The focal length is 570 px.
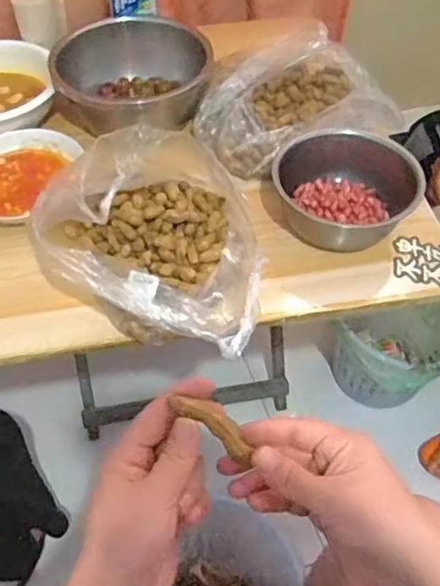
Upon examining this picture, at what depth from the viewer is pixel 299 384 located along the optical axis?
1307 millimetres

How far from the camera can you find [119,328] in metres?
0.657

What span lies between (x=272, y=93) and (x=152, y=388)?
619 mm

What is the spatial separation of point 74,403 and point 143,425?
2.737 feet

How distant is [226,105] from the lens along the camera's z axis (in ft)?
2.801

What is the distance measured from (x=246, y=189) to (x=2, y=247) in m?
0.342

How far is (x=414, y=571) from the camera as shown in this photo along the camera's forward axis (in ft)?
1.033

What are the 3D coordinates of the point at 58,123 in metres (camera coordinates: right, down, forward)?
(-0.259, -0.270, 0.908)

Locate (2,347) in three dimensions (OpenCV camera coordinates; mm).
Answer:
(-255, 64, 658)

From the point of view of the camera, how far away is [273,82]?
904 millimetres

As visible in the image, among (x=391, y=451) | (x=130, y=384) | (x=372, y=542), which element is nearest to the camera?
(x=372, y=542)

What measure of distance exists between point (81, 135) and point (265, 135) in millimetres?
297

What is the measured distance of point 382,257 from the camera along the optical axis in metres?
0.766

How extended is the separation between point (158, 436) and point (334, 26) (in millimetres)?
1138

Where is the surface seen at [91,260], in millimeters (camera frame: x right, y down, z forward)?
(-128, -32, 564)

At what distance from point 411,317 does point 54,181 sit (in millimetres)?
838

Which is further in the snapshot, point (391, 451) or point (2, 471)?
point (391, 451)

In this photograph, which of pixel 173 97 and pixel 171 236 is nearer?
pixel 171 236

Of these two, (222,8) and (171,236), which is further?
(222,8)

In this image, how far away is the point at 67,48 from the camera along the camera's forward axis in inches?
32.76

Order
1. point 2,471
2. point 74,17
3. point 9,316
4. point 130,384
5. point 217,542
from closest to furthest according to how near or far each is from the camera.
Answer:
point 9,316 < point 2,471 < point 217,542 < point 74,17 < point 130,384

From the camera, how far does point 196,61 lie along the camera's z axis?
2.934ft

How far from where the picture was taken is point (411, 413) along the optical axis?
126.7 cm
